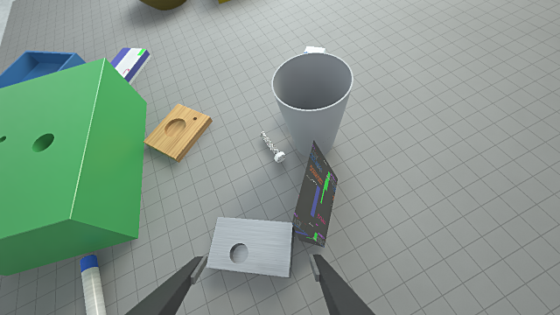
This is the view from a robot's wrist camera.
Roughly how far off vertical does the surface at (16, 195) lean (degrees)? 90°
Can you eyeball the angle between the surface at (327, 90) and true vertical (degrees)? 7°
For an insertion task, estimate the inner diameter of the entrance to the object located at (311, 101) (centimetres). 5.8 centimeters
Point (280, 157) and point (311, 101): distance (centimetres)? 6.3 centimeters
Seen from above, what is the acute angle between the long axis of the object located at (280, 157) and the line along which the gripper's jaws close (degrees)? 58°
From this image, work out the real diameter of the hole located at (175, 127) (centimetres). 2.6 centimeters
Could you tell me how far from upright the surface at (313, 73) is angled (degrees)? 6°
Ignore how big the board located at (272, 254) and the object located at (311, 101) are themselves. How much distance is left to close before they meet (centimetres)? 6.8 centimeters
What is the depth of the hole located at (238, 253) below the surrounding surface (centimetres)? 0.9 centimeters
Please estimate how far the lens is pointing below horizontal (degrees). 60°
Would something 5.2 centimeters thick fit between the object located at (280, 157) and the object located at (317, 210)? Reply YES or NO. NO
